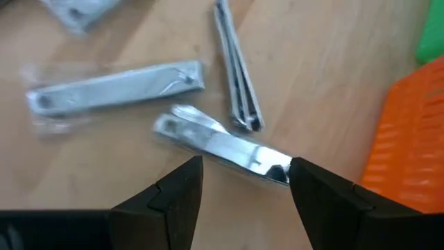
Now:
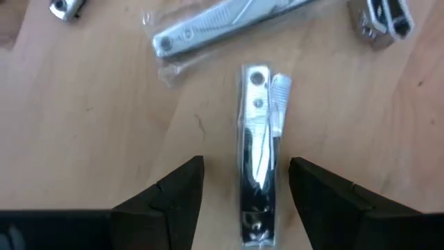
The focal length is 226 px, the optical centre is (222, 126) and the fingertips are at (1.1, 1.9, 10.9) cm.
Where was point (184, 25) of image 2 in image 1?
[70, 89]
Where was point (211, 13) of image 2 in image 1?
[99, 85]
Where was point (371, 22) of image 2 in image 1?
[235, 115]
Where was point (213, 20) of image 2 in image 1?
[101, 91]
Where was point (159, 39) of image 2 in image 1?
[38, 96]
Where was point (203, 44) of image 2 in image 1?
[88, 110]
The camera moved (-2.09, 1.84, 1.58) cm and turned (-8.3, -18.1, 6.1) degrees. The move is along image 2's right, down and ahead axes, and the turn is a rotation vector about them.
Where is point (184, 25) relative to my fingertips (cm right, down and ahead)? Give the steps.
In image 1: (70, 89)
Lens distortion: small
Corrected for the turn = (70, 89) rotated by (8.3, 18.1, -6.1) degrees = (151, 73)
Shift in y = 73 - 25 = 48 px
Pixels from centre = 73 - 126 = -53 px
Depth = (focal length * move down - pixels from centre * move ahead) / shift = (226 * 1.84 - (-53) * 1.58) / 48 = (415.84 - (-83.74)) / 48 = 499.58 / 48 = 10.4 cm
Right of the camera = (x - centre x) * depth / focal length = (184 - 222) * 10.4 / 226 = -1.7 cm
Down from the camera = (y - centre y) * depth / focal length = (25 - 126) * 10.4 / 226 = -4.6 cm
From the fingertips = (right, down, depth) - fingertips = (-1.7, -4.6, 10.4) - (1.1, 1.9, 10.9) = (-2.8, -6.5, -0.5) cm
Is that point where the fingertips would close? no
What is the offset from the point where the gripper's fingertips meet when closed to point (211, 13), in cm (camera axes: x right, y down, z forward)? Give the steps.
In image 1: (99, 85)
Lens distortion: small
Corrected for the turn = (99, 85) rotated by (8.3, 18.1, -6.1) degrees = (173, 65)
Shift in y = 65 - 13 = 52 px
Pixels from centre = 65 - 126 = -61 px
Depth = (focal length * move down - pixels from centre * move ahead) / shift = (226 * 1.84 - (-61) * 1.58) / 52 = (415.84 - (-96.38)) / 52 = 512.22 / 52 = 9.9 cm
Right of the camera = (x - centre x) * depth / focal length = (211 - 222) * 9.9 / 226 = -0.5 cm
Down from the camera = (y - centre y) * depth / focal length = (13 - 126) * 9.9 / 226 = -5.0 cm
From the fingertips = (right, down, depth) - fingertips = (-0.5, -5.0, 9.9) - (1.1, 1.9, 10.9) = (-1.6, -6.9, -1.0) cm
Is that point where the fingertips would close? no
